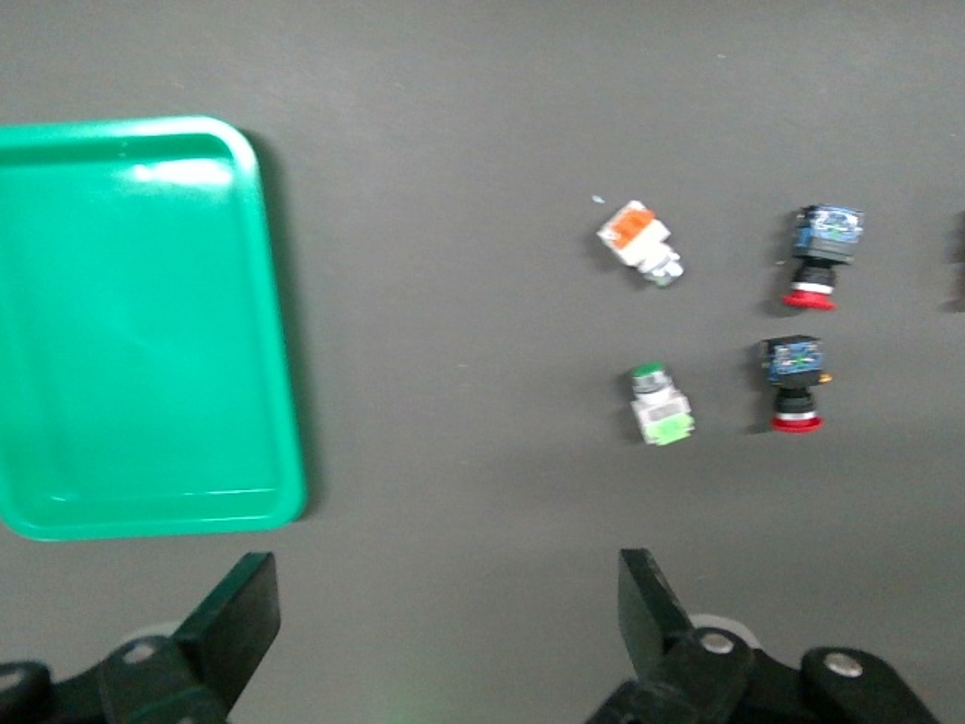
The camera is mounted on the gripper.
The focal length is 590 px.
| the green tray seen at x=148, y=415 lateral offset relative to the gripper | 28.2 centimeters to the left |
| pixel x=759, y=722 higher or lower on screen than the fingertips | lower |
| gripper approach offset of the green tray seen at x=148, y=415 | 33.6 centimeters |
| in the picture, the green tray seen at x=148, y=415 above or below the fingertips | above |
